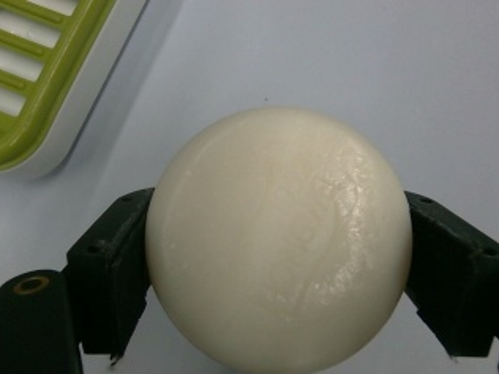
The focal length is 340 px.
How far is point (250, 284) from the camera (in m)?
0.073
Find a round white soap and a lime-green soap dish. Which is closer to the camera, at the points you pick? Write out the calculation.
Round white soap: pixel (280, 224), depth ≈ 7.5 cm
Lime-green soap dish: pixel (10, 59), depth ≈ 15.6 cm
Compare the depths: 7.5 < 15.6
Closer: round white soap
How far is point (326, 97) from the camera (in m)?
0.163
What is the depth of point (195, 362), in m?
0.144
